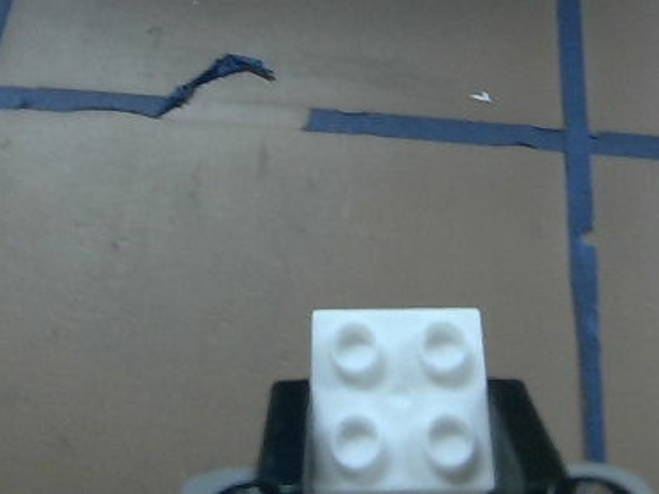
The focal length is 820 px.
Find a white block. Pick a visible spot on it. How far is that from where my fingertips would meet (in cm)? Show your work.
Where the fingertips would meet: at (397, 431), depth ≈ 16.0 cm
White block: at (398, 375), depth ≈ 14.9 cm
Forward = object depth - fingertip depth = 14.9 - 16.0 = -1.1 cm
Right of the fingertips ≈ -0.1 cm
Down from the fingertips ≈ -1.4 cm
Distance = sqrt(forward^2 + right^2 + down^2) = sqrt((-1.1)^2 + (-0.1)^2 + (-1.4)^2) = 1.8 cm
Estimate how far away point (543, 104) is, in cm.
32.2
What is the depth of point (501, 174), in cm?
30.9
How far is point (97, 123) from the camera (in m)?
0.320
